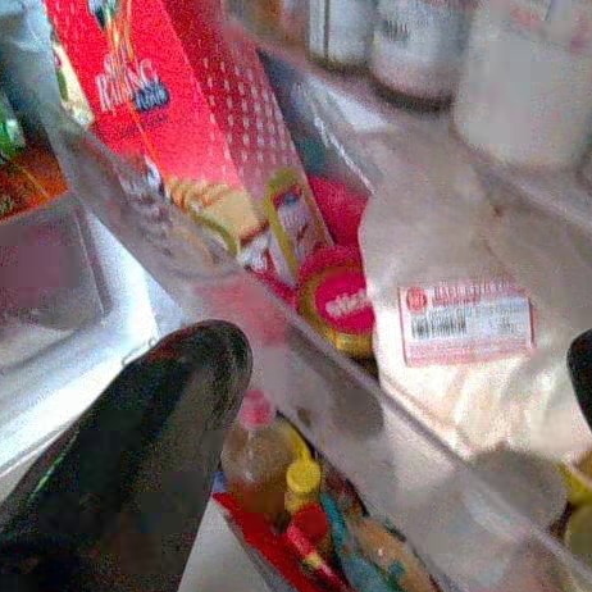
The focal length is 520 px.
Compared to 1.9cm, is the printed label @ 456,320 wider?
Yep.
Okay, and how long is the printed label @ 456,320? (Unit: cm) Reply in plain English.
It's about 6.1cm long.
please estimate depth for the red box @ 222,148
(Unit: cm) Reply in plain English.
Around 32.9cm.
